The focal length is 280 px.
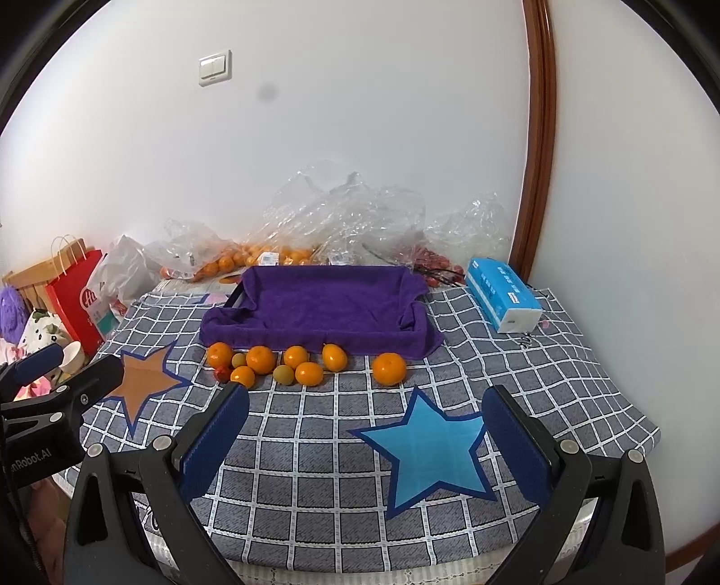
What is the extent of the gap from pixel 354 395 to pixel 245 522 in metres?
0.203

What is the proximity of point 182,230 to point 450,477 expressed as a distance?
1.985ft

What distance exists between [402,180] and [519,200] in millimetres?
327

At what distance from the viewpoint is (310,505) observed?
21.5cm

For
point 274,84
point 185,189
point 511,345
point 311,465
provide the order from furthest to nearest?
point 185,189
point 274,84
point 511,345
point 311,465

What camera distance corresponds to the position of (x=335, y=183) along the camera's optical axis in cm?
60.1

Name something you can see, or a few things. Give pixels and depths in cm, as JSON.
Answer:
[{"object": "blue tissue box", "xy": [502, 295], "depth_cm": 41.3}, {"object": "purple towel", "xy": [324, 306], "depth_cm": 48.4}, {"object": "blue star", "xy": [428, 447], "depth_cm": 26.7}]

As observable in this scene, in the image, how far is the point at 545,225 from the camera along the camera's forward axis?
0.586m

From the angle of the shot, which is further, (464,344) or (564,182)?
(564,182)

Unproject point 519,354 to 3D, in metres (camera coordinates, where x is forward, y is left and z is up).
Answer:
(0.375, -0.238, -0.074)

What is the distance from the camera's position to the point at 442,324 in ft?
1.475

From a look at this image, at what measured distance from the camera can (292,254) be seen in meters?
0.589

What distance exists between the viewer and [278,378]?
0.339 meters

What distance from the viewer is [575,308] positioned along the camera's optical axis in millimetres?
489

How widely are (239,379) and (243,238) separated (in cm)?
44.2

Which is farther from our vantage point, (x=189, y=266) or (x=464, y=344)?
(x=189, y=266)

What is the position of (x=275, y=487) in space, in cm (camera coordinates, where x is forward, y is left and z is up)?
(22.7, 9.1, -18.4)

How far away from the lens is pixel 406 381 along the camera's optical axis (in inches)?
13.69
